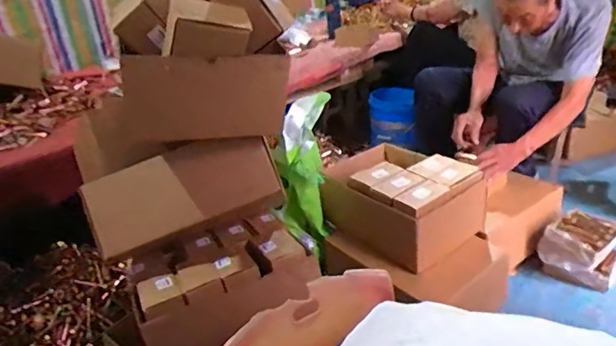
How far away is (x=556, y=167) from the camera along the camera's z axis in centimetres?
167.3

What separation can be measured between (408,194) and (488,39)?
27.63 inches

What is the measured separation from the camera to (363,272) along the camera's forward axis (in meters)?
0.727

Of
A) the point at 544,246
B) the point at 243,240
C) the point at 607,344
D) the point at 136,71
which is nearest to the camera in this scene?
the point at 607,344

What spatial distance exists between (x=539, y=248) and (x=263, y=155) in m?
0.857

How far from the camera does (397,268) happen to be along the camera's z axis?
3.750 ft

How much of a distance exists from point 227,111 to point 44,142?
2.261 ft

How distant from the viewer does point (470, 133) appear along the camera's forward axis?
4.647 ft

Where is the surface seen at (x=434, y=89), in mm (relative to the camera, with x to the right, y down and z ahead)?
(424, -279, 1593)

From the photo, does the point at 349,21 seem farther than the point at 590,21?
Yes

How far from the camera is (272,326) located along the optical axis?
0.668 meters

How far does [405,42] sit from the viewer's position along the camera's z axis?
2.071 m

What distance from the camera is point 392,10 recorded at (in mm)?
2235

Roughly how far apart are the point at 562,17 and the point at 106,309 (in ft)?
4.839

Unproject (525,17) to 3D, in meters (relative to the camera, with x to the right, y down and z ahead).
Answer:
(0.575, -0.410, 1.252)

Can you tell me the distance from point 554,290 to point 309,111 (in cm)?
82.7

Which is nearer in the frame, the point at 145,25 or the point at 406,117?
the point at 145,25

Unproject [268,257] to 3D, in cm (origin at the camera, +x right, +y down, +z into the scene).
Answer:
(-8.1, 17.1, 95.9)

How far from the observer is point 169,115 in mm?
1050

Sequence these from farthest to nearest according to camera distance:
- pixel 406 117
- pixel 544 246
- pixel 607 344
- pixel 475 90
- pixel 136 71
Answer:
pixel 406 117 → pixel 475 90 → pixel 544 246 → pixel 136 71 → pixel 607 344

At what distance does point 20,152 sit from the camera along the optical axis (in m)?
1.364

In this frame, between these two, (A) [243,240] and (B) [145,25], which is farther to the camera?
(A) [243,240]

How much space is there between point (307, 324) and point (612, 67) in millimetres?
2172
